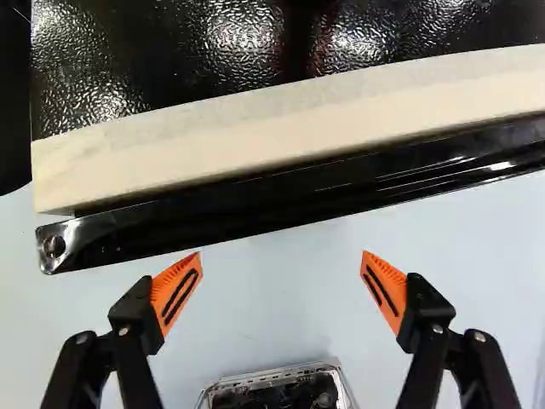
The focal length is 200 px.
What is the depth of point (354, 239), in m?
0.915
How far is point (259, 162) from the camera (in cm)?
12.7
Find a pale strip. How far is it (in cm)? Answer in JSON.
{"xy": [215, 138], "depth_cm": 12.7}
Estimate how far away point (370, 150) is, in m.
0.136
